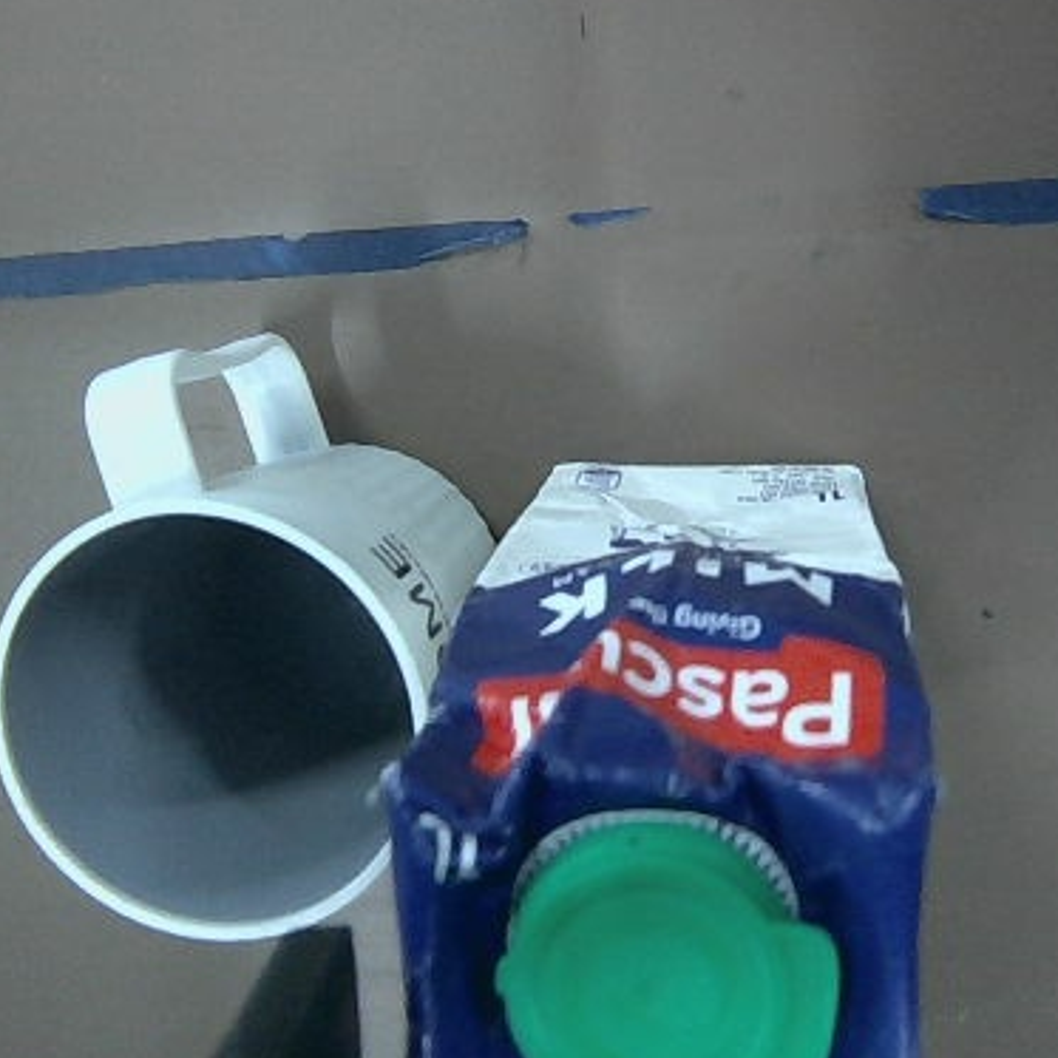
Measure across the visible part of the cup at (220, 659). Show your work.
True size ≈ 12.1 cm
Edges: (133, 920), (310, 394)
Size in pixels = sqrt((310 - 133)^2 + (920 - 394)^2) = 555 px
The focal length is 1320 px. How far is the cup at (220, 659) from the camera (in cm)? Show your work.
Depth = focal length * true size / size in pixels = 1320 * 12.1 / 555 = 28.8 cm
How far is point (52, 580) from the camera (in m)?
0.233
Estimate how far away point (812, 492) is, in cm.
29.1
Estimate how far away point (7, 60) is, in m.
0.308
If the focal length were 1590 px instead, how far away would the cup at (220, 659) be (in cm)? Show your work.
Depth = focal length * true size / size in pixels = 1590 * 12.1 / 555 = 34.7 cm
